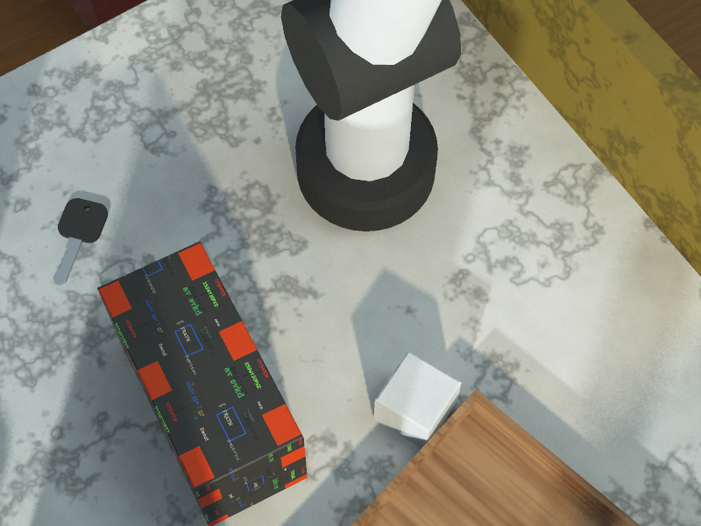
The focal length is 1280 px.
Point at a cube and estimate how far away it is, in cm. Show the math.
Pixel: (416, 400)
Opposite edges: (396, 431), (436, 367)
Span in pixels = √((436 − 396)² + (431 − 367)²) = 75 px
Physical span ≈ 4.4 cm
Distance from the camera = focal length × physical span ÷ span in pixels = 1280 × 4.4 ÷ 75 = 75.1 cm
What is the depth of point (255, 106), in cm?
82.7
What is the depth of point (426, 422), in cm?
70.0
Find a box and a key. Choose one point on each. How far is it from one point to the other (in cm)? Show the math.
Box: at (206, 383), depth ≈ 66.5 cm
Key: at (78, 231), depth ≈ 78.4 cm
Gap in the image plane ≈ 12.3 cm
Depth gap = 78.4 − 66.5 = 11.9 cm
Total distance = √(gap in the image plane² + depth gap²) = √(12.3² + 11.9²) = 17.1 cm
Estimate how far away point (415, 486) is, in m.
0.717
